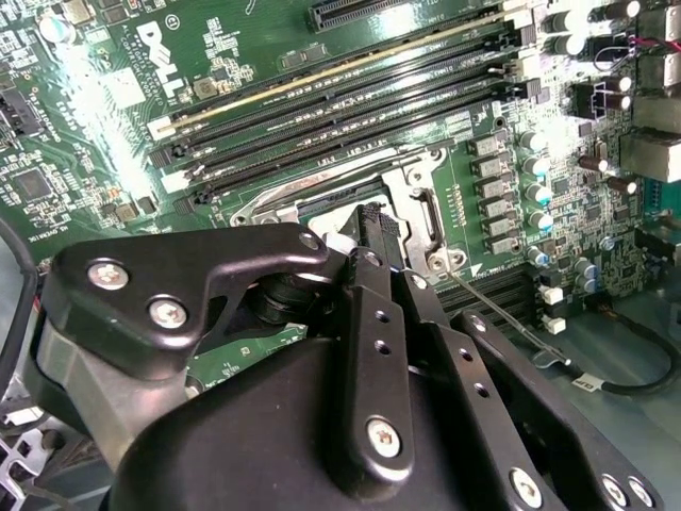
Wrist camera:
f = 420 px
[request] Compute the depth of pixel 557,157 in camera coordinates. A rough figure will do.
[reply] around 20 cm
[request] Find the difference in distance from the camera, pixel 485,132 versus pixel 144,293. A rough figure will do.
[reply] around 12 cm
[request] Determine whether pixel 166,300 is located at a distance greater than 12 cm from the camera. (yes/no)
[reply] no
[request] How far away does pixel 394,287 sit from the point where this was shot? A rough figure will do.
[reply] around 13 cm
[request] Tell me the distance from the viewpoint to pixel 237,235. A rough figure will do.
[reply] around 10 cm
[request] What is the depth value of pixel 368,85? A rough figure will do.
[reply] around 18 cm
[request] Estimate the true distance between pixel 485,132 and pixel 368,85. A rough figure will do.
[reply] around 6 cm
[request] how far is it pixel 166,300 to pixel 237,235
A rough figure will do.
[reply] around 3 cm
